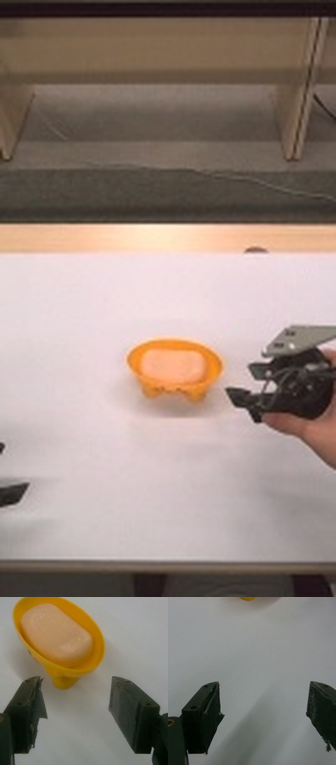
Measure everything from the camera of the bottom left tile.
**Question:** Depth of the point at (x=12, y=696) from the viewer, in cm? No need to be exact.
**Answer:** The depth is 19 centimetres.

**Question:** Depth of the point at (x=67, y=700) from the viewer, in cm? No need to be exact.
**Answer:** The depth is 19 centimetres.

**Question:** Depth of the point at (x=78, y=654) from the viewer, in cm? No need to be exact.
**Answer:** The depth is 17 centimetres.

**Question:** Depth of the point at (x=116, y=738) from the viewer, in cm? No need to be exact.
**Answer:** The depth is 18 centimetres.

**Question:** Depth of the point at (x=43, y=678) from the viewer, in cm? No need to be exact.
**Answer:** The depth is 20 centimetres.

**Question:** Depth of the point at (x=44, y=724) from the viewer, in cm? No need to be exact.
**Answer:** The depth is 18 centimetres.

